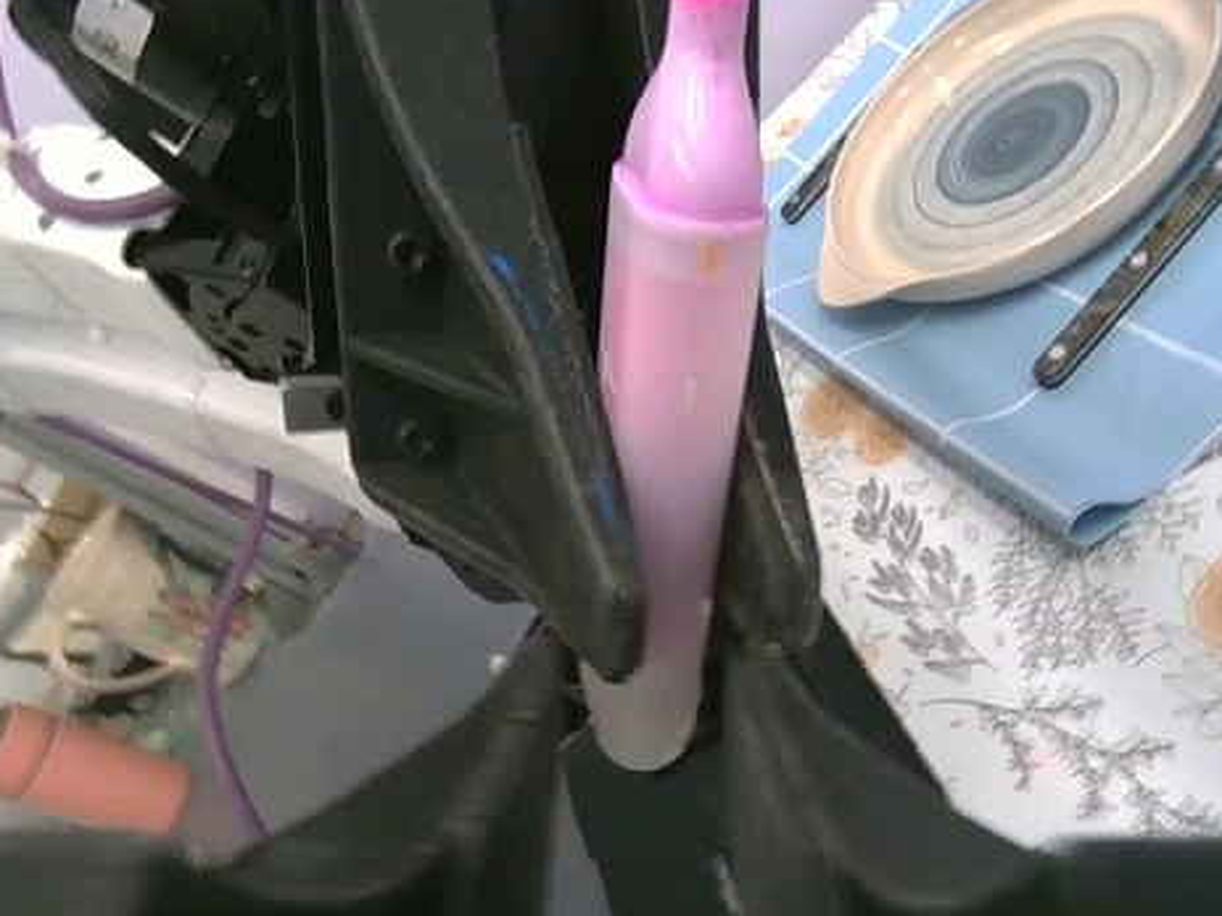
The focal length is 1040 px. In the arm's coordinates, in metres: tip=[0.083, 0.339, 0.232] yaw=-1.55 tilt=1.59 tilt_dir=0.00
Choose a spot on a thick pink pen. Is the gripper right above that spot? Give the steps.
Thick pink pen: at (687, 215)
Where the gripper would land: (645, 664)
Error right in the picture ≈ 0.049 m
Error up in the picture ≈ 0.006 m
Picture right, in the arm's axes = (cos(yaw), sin(yaw)) = (cos(-1.55), sin(-1.55)) = (0.021, -1.000)
Picture up, in the arm's axes = (-sin(yaw), cos(yaw)) = (1.000, 0.021)
Move = error right × picture right + error up × picture up = 0.049 × (0.021, -1.000) + 0.006 × (1.000, 0.021) = (0.007, -0.049) m
New position = tip + move = (0.083, 0.339) + (0.007, -0.049) = (0.090, 0.290) m
Distance to move = √(0.007² + (-0.049)²) = 0.049 m
Lined up (within 0.02 m)? 0.049 ≥ 0.02, so no
